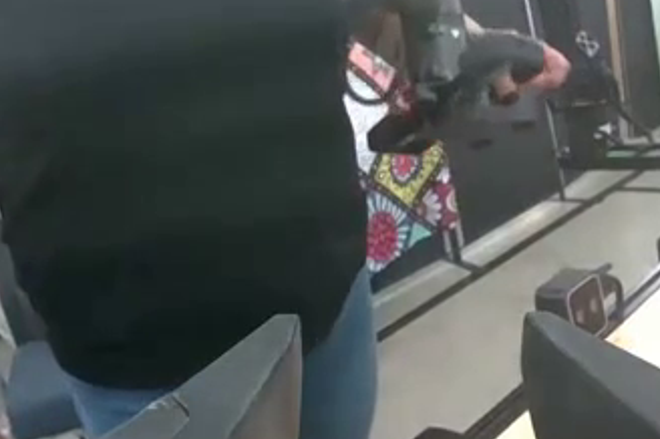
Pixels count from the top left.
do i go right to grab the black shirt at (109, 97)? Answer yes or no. No
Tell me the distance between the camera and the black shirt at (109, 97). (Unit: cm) Around 46.4 centimeters
